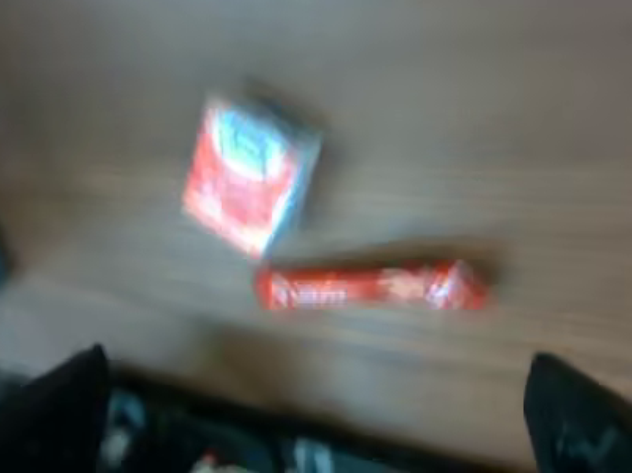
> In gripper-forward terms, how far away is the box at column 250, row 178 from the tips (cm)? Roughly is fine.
Looks like 16 cm.
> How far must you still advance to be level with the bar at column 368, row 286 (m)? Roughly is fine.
0.15 m or so.
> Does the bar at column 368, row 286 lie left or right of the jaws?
Going by the photo, right.
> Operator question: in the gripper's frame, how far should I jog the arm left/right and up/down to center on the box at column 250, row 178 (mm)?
Aligning the claw with the box at column 250, row 178 in the gripper's frame takes 34 mm to the left and 30 mm down.
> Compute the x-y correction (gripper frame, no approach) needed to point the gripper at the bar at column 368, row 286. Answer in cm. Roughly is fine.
The gripper should go 3 cm to the right and 9 cm down.
